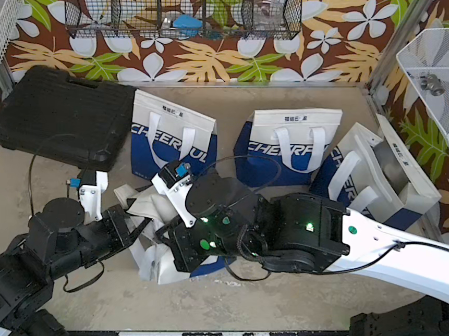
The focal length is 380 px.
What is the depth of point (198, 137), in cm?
83.0
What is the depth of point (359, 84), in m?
1.28
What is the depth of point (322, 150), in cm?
85.3
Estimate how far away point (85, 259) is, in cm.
57.2
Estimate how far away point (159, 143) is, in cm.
89.0
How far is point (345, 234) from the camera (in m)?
0.42
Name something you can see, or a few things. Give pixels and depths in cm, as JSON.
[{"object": "small dark object in mesh basket", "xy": [432, 83], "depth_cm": 86.2}, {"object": "blue object in basket", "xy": [187, 24], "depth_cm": 96.4}, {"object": "black plastic tool case", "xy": [71, 120], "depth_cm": 104.8}]
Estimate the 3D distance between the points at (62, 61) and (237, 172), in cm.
63.9
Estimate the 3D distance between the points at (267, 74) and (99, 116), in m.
0.57
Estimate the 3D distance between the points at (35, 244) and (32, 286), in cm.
5.5
